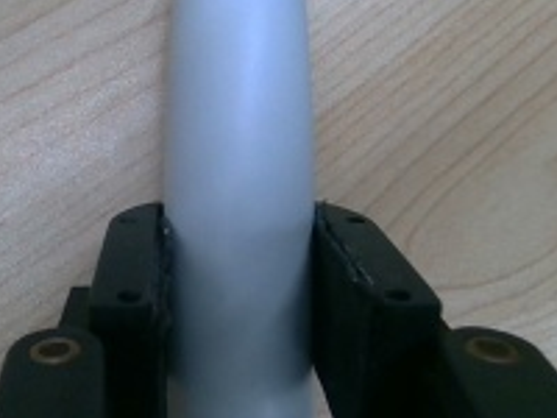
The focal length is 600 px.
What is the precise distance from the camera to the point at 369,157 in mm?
120

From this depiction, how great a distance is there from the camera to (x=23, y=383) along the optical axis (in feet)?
0.195

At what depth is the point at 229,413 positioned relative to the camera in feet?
0.271

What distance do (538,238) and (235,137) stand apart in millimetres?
74

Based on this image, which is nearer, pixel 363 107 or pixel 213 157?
pixel 213 157

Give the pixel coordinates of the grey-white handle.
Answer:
(238, 96)

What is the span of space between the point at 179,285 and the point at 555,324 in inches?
3.20

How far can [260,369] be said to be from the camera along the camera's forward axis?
3.28 inches

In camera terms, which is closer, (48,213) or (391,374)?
(391,374)

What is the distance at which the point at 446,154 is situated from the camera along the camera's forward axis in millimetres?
124

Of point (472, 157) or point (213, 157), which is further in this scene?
point (472, 157)

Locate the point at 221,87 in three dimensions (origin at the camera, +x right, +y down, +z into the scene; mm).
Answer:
(-8, -17, 84)

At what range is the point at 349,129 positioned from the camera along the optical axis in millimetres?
119

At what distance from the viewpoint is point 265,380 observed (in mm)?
84

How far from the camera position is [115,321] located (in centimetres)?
6.8

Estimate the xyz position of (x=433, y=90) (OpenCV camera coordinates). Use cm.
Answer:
(2.9, -2.3, 12.4)

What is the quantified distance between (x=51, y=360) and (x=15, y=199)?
0.048 metres
